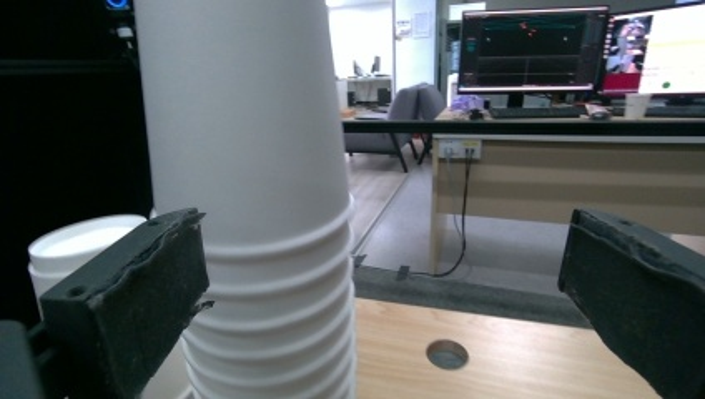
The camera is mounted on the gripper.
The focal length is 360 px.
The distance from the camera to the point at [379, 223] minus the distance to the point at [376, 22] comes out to -2.0 metres.
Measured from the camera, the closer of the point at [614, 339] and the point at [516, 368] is the point at [614, 339].
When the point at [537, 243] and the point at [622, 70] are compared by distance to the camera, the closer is the point at [622, 70].
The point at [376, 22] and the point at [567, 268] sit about 4.9 metres from each other.
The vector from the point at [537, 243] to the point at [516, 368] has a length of 1.9 metres.
